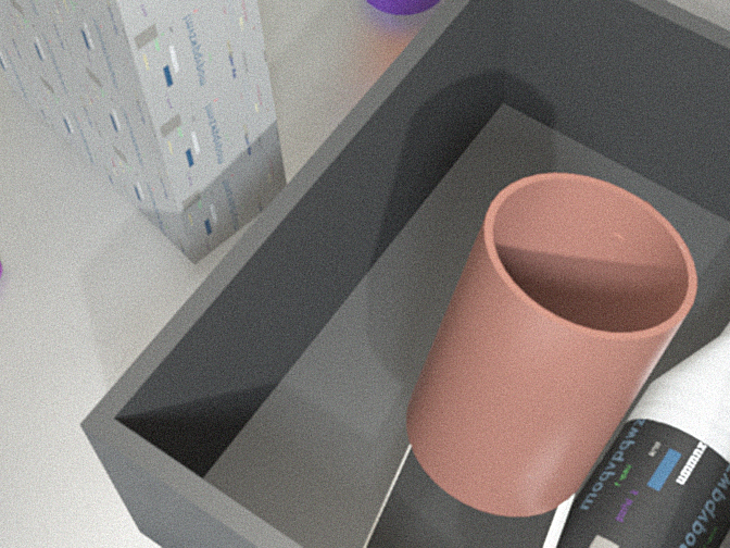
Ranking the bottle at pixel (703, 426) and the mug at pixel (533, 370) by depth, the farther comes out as the bottle.
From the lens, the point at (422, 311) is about 647 mm away.
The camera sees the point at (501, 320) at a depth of 453 mm.
